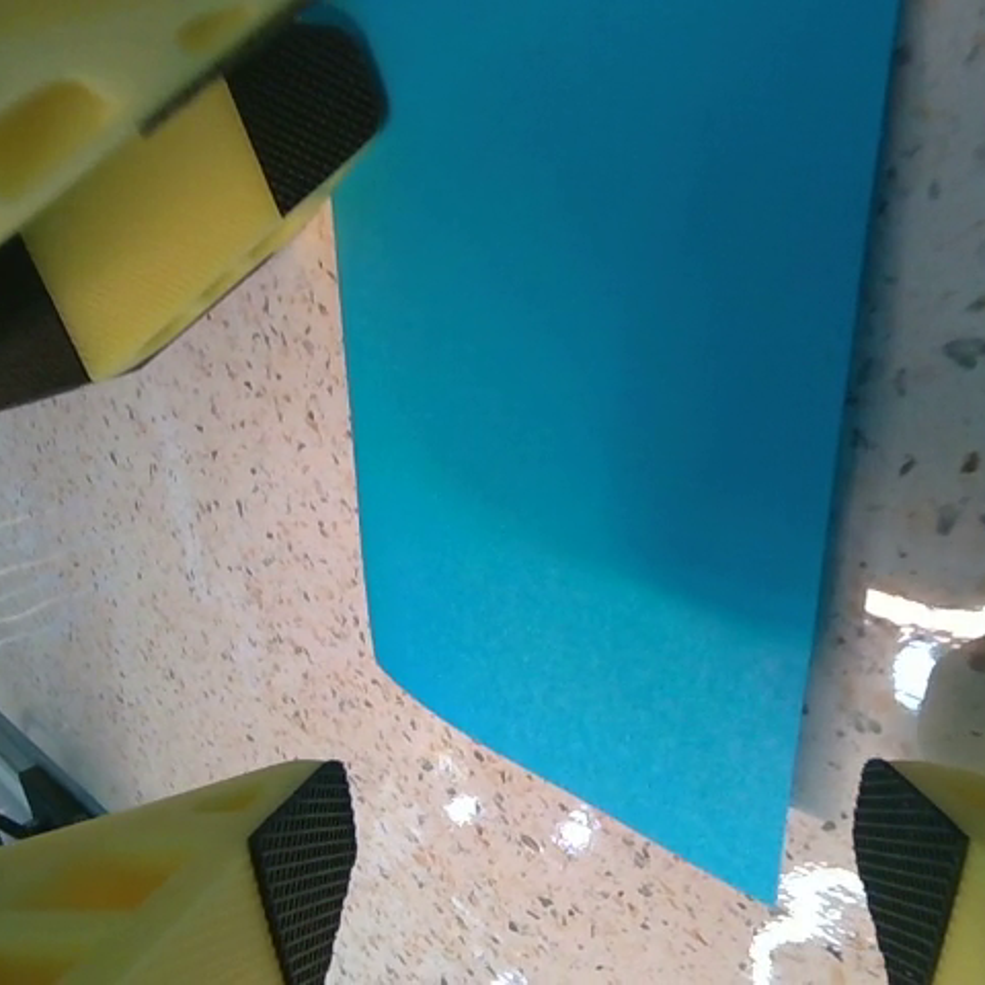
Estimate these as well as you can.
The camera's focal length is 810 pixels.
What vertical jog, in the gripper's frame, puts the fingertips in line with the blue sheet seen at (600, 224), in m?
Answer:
Up 0.058 m.
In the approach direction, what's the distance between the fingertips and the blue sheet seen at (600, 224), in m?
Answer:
Approximately 0.041 m.
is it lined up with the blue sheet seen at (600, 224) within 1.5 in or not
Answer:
No.
